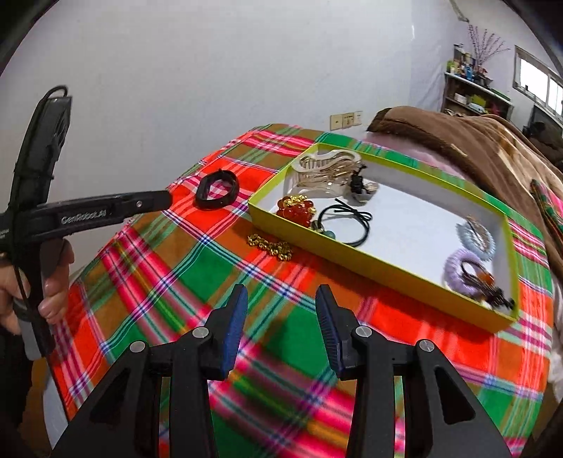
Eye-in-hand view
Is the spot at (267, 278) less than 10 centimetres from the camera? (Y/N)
N

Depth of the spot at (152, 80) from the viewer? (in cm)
Close to 49.7 centimetres.

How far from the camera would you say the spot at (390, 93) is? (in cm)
It's about 105.5 centimetres away.

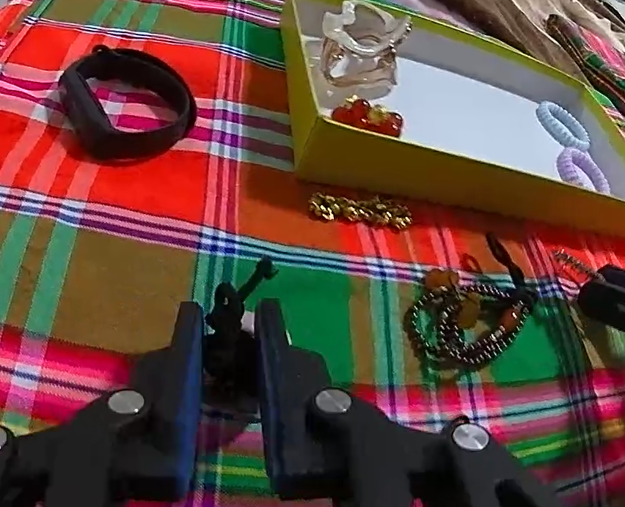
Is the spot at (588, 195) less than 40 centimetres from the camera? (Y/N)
Y

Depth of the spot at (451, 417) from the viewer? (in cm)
Close to 15.4 centimetres.

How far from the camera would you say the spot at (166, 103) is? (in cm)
It's about 19.3 centimetres away.

